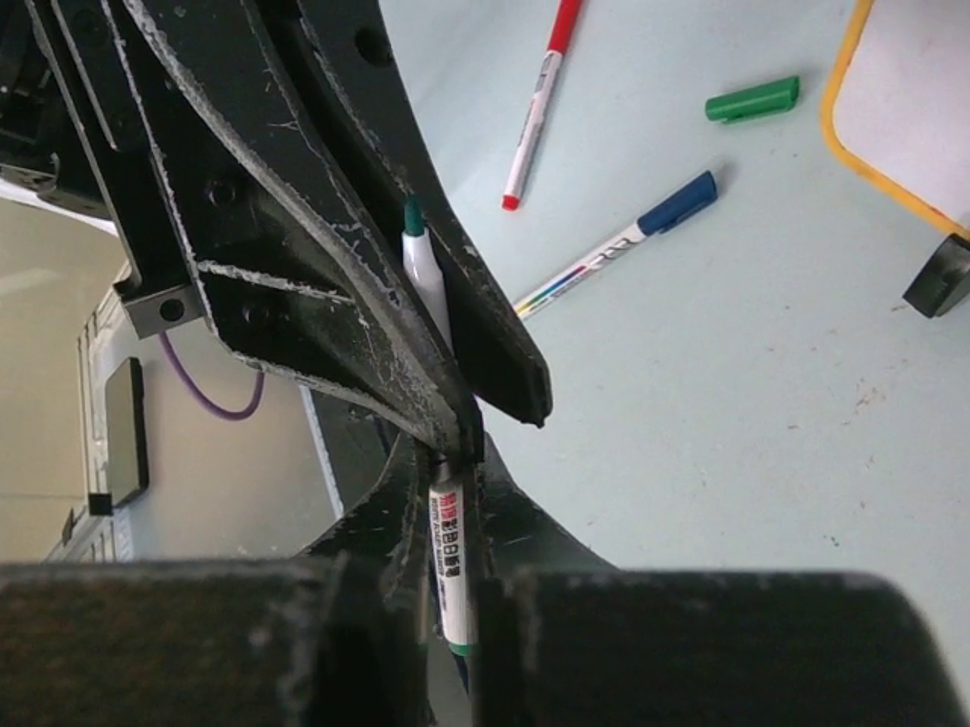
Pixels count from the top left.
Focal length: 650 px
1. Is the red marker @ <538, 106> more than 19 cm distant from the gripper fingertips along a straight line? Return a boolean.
True
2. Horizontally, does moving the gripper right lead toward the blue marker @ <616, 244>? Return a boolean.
True
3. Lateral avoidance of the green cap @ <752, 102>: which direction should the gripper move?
left
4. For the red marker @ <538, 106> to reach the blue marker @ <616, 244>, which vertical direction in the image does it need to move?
down
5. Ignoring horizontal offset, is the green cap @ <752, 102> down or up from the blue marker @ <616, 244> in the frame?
up
